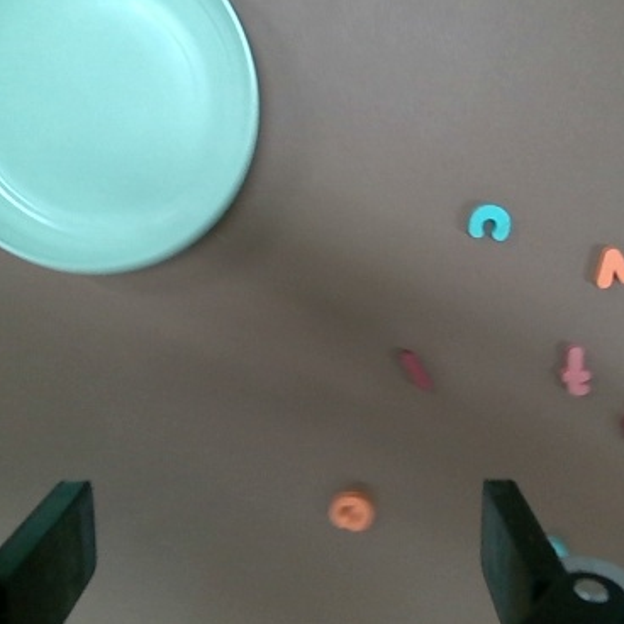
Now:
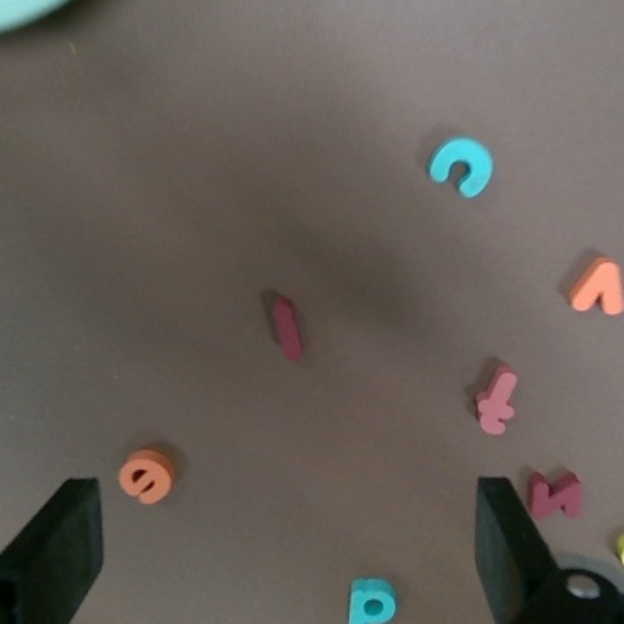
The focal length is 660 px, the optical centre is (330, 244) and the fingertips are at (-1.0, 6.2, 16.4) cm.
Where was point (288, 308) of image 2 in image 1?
[410, 356]
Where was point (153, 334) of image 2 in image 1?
[325, 405]
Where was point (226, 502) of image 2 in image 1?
[414, 512]
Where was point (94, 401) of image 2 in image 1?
[297, 466]
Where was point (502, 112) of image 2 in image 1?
[502, 179]
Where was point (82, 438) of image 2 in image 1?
[296, 496]
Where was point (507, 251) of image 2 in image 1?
[541, 266]
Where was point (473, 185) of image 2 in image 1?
[502, 232]
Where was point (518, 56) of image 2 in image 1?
[498, 142]
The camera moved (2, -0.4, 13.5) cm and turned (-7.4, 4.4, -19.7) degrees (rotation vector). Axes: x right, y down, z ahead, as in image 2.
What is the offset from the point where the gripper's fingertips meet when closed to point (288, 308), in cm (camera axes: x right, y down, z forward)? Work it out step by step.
Same point in image 1: (410, 356)
Lens distortion: small
Without the rotation = (410, 356) rotated by (7.4, -4.4, 19.7) degrees = (332, 282)
Parallax in x = 332 - 288 = 44 px
Pixels from centre = 332 - 330 = 2 px
Depth = (focal length * move right - pixels from centre * move ahead) / parallax = (660 * 2 - 2 * 13.5) / 44 = (1320 - 27) / 44 = 1293 / 44 = 29.4 cm
Right of the camera = (x - centre x) * depth / focal length = (288 - 330) * 29.4 / 660 = -1.9 cm
Down from the camera = (y - centre y) * depth / focal length = (308 - 244) * 29.4 / 660 = 2.9 cm
From the fingertips = (right, down, depth) - fingertips = (-1.9, 2.9, 29.4) - (-1.0, 6.2, 16.4) = (-0.9, -3.3, 13.0) cm
Between the fingers? no
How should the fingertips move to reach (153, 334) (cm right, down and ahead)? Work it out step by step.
Same point in image 1: (325, 405)
Lens distortion: small
Without the rotation = (325, 405) rotated by (7.4, -4.4, 19.7) degrees = (237, 300)
Parallax in x = 237 - 153 = 84 px
Pixels from centre = 237 - 330 = -93 px
Depth = (focal length * move right - pixels from centre * move ahead) / parallax = (660 * 2 - (-93) * 13.5) / 84 = (1320 - (-1255.5)) / 84 = 2575.5 / 84 = 30.7 cm
Right of the camera = (x - centre x) * depth / focal length = (153 - 330) * 30.7 / 660 = -8.2 cm
Down from the camera = (y - centre y) * depth / focal length = (334 - 244) * 30.7 / 660 = 4.2 cm
From the fingertips = (right, down, depth) - fingertips = (-8.2, 4.2, 30.7) - (-1.0, 6.2, 16.4) = (-7.2, -2.0, 14.3) cm
Between the fingers? no
